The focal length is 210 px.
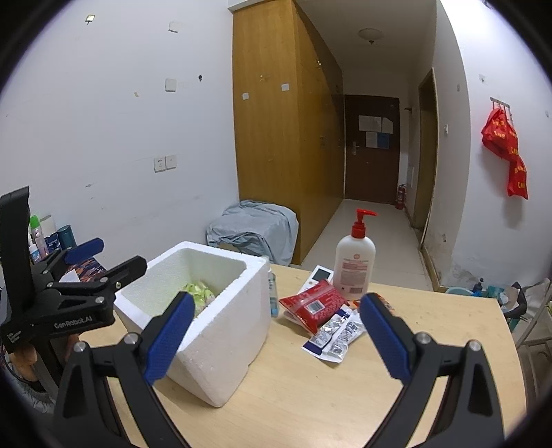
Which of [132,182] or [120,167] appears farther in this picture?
[132,182]

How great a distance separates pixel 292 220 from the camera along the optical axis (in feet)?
5.52

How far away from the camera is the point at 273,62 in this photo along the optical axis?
1.27 m

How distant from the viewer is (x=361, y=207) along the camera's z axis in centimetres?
346.5

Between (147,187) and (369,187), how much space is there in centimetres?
368.9

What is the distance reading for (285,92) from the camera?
1360 millimetres

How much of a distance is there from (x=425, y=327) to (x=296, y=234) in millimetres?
1422

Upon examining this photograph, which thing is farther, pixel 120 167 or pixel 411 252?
pixel 411 252

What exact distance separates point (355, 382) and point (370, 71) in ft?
14.29

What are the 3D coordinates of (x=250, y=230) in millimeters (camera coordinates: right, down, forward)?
(-175, -27, 1432)

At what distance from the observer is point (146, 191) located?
3.433 ft

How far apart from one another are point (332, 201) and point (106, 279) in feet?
9.70

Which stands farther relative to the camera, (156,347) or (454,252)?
(454,252)

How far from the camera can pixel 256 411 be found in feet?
0.72

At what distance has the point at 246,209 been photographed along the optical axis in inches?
69.63

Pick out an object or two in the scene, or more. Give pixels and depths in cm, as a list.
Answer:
- foam box (221, 310): 20.5 cm
- pump lotion bottle (355, 262): 38.8 cm
- red snack packet (312, 303): 36.0 cm
- desk (345, 396): 23.0 cm

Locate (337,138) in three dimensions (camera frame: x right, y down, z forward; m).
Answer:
(0.927, -1.450, 2.869)

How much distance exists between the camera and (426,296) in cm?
39.9
